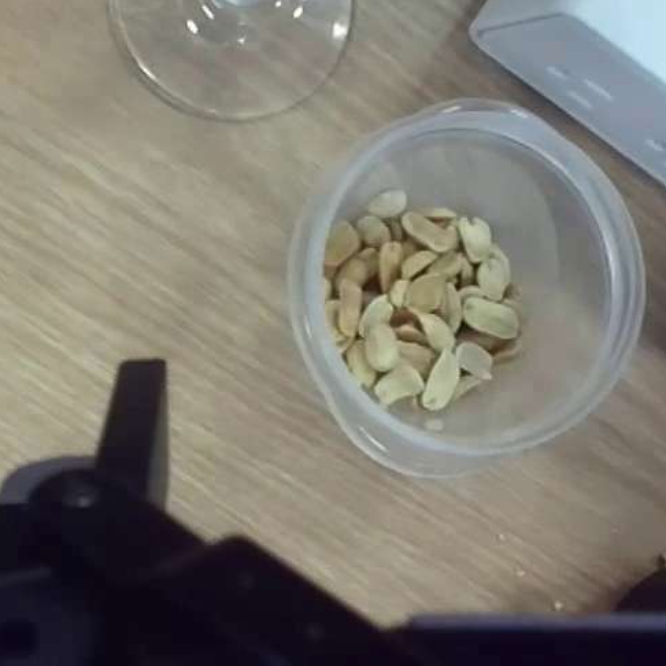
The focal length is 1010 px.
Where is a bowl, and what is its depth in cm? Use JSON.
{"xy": [474, 156], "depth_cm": 29.1}
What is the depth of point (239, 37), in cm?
31.9
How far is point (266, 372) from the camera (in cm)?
31.6
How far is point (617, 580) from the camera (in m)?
0.331
